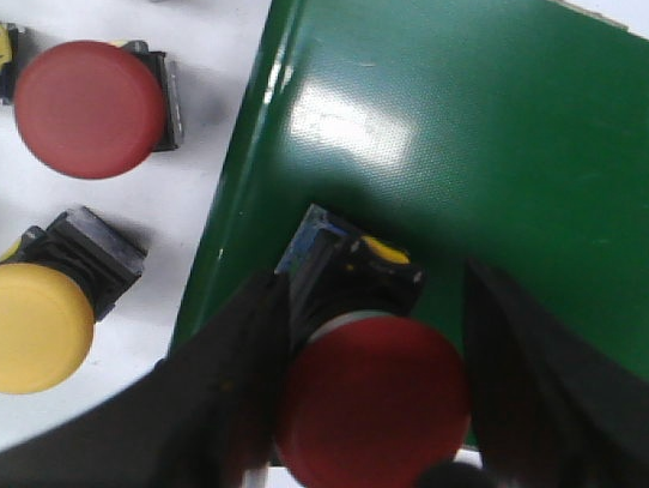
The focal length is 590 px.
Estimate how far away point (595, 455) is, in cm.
6.8
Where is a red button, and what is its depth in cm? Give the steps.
Position in the image: (89, 98)
Edges: (89, 42), (89, 178)
Apparent size = 178 - 42 = 136 px
Physical size ≈ 3.7 cm
Depth = focal length × physical size / apparent size = 590 × 3.7 / 136 = 16.1 cm
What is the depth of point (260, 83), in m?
0.178
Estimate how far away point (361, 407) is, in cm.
10.9
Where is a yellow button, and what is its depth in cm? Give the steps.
Position in the image: (41, 313)
Edges: (41, 266), (41, 389)
Apparent size = 389 - 266 = 123 px
Physical size ≈ 3.5 cm
Depth = focal length × physical size / apparent size = 590 × 3.5 / 123 = 16.8 cm
